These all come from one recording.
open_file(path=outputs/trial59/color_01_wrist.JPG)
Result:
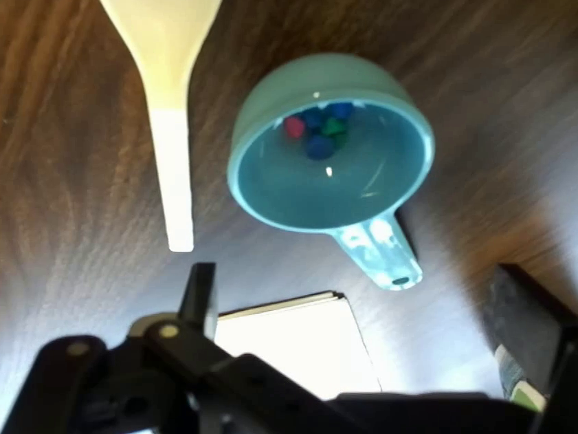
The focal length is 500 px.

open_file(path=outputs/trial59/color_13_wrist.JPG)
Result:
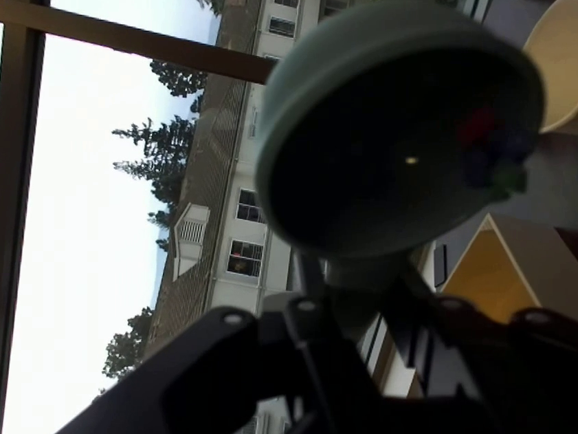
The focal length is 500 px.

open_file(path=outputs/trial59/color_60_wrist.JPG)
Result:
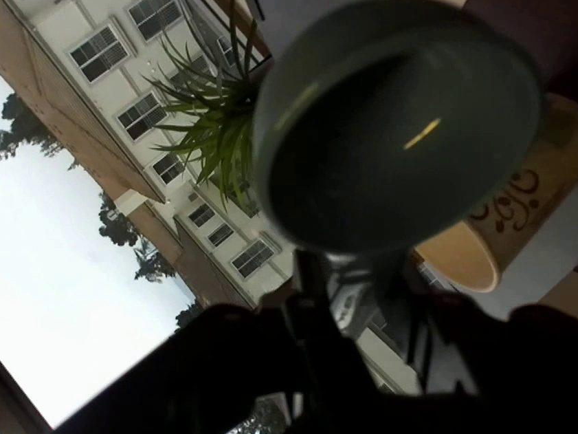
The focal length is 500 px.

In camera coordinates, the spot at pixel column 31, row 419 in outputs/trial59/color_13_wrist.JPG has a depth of 106.2 centimetres.
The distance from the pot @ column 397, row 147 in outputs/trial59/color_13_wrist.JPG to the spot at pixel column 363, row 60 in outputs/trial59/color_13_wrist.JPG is 3.9 centimetres.
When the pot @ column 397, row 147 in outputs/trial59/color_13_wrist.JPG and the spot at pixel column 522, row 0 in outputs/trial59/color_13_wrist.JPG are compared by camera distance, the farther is the spot at pixel column 522, row 0 in outputs/trial59/color_13_wrist.JPG.
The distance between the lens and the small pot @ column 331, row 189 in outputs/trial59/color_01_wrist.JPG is 17.8 centimetres.
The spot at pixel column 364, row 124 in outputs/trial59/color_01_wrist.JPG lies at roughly 17.0 centimetres from the camera.
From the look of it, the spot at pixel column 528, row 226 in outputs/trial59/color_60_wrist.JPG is 29.9 centimetres from the camera.
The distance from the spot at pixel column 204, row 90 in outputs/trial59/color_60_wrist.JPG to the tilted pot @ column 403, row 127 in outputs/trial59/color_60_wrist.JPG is 90.4 centimetres.
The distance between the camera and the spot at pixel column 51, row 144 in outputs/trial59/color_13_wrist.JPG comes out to 94.5 centimetres.
